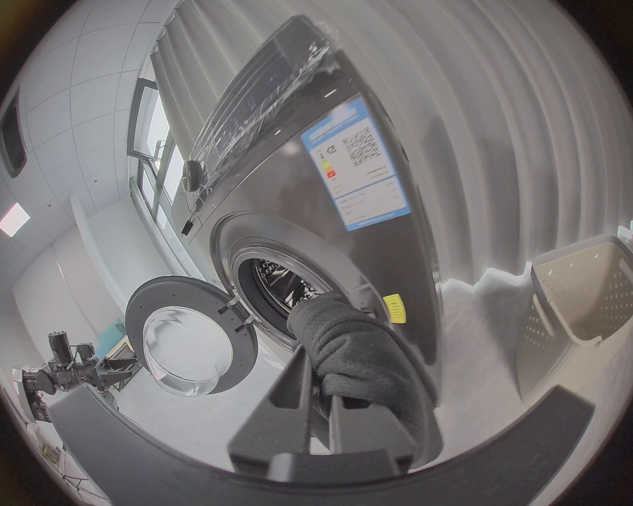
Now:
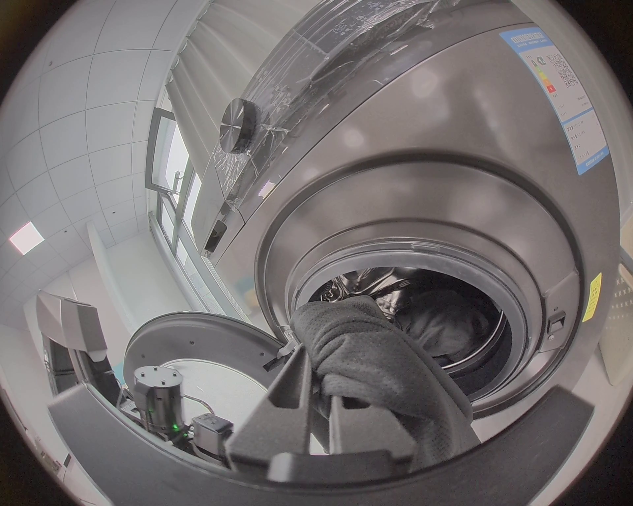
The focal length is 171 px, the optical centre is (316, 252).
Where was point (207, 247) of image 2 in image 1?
[183, 232]
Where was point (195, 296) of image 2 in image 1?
[175, 259]
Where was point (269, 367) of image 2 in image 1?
[222, 311]
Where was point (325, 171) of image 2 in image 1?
[230, 212]
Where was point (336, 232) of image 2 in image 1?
[242, 238]
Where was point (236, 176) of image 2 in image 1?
[194, 201]
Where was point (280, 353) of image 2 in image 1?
[229, 303]
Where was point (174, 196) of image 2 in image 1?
[155, 162]
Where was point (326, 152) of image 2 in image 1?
[228, 203]
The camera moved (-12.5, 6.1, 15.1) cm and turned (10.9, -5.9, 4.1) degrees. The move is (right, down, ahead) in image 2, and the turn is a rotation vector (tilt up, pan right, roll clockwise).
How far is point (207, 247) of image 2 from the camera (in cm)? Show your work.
In image 1: (183, 232)
Lens distortion: too large to triangulate
Depth ≈ 30.3 cm
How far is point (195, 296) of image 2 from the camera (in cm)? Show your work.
In image 1: (175, 259)
Lens distortion: too large to triangulate
Depth ≈ 291.7 cm
